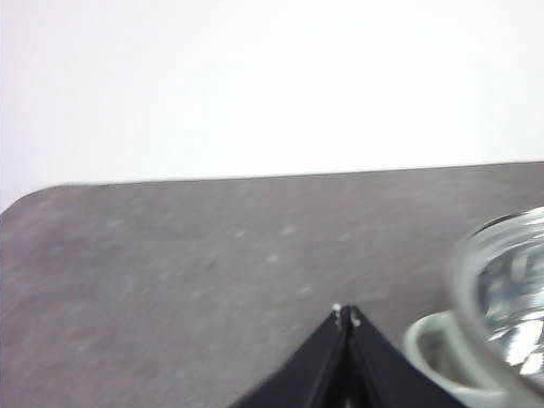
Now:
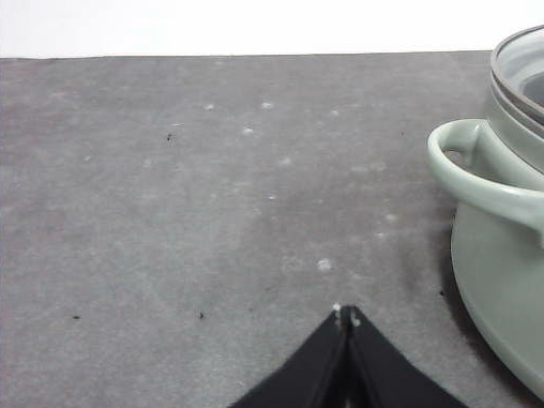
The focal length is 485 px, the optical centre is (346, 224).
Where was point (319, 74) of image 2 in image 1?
[330, 195]
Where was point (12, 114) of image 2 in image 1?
[76, 246]
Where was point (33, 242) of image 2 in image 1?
[109, 377]
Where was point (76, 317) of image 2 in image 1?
out of view
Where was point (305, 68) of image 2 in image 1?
[318, 188]
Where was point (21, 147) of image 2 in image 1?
[89, 281]
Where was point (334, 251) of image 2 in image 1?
hidden
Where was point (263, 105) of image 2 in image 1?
[285, 231]
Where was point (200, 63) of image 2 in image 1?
[229, 186]
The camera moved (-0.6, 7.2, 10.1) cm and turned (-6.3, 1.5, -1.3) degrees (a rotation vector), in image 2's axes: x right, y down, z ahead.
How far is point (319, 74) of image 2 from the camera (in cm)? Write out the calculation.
In image 1: (330, 195)
Lens distortion: small
With the camera's turn undone = (330, 195) rotated by (6.3, -1.5, 1.3) degrees = (318, 140)
Shift in y = 140 − 74 = 66 px
Pixels from centre = 140 − 224 = -84 px
Depth = (focal length × move down − pixels from centre × move ahead) / shift = (485 × 7.2 − (-84) × 10.1) / 66 = (3492 − (-848.4)) / 66 = 4340.4 / 66 = 65.8 cm
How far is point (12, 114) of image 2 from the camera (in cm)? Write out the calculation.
In image 1: (76, 246)
Lens distortion: small
With the camera's turn undone = (76, 246) rotated by (6.3, -1.5, 1.3) degrees = (59, 186)
Shift in y = 186 − 114 = 72 px
Pixels from centre = 186 − 224 = -38 px
Depth = (focal length × move down − pixels from centre × move ahead) / shift = (485 × 7.2 − (-38) × 10.1) / 72 = (3492 − (-383.8)) / 72 = 3875.8 / 72 = 53.8 cm
